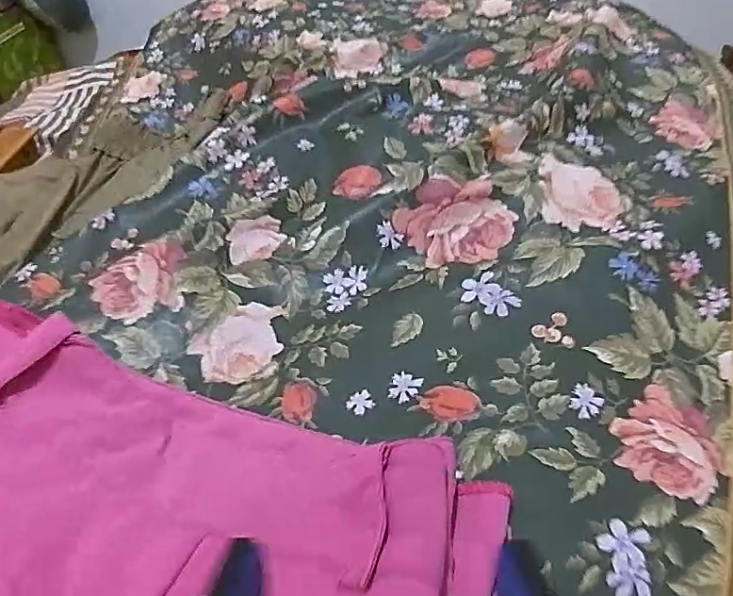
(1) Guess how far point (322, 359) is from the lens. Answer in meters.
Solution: Roughly 0.257 meters from the viewpoint.
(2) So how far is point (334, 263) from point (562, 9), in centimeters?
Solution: Looks like 41.4 centimeters.
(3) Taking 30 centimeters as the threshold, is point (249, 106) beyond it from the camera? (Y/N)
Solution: Y
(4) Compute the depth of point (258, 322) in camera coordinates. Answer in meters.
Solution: I'd say 0.281 meters.
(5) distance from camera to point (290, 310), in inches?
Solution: 11.4 inches.
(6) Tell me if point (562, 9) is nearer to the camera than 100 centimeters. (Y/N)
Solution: Y
